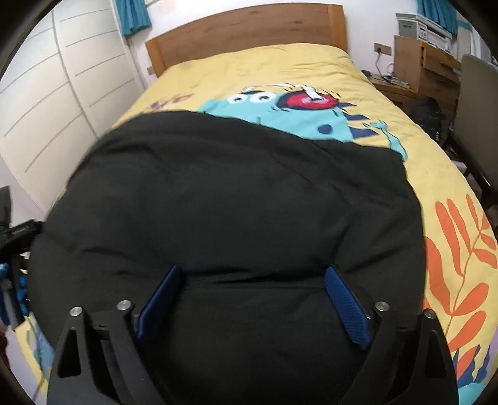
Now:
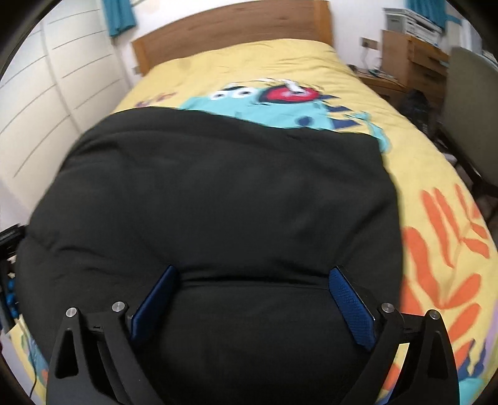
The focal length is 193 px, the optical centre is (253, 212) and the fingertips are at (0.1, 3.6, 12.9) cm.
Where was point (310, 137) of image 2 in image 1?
[337, 149]
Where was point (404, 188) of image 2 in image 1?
[420, 199]
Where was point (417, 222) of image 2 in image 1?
[432, 232]
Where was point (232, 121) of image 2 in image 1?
[257, 127]
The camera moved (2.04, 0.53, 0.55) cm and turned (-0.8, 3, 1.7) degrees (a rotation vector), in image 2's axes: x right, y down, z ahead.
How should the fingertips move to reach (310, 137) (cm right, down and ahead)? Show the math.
Match in image 1: (337, 149)
Lens distortion: too large to triangulate
Depth ≈ 14.8 cm
Right of the camera ≈ 4.8 cm
Down from the camera ≈ -6.3 cm
From the fingertips = (right, down, depth) - fingertips = (4.8, -6.3, 14.8) - (0.1, 3.6, 12.9) = (4.7, -9.9, 1.9) cm
Between the fingers? no
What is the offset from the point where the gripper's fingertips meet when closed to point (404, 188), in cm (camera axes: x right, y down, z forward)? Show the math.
Match in image 1: (420, 199)
Lens distortion: too large to triangulate
Depth ≈ 22.6 cm
Right of the camera ≈ 23.1 cm
Down from the camera ≈ -3.7 cm
From the fingertips = (right, down, depth) - fingertips = (23.1, -3.7, 22.6) - (0.1, 3.6, 12.9) = (23.0, -7.3, 9.7) cm
Between the fingers? no
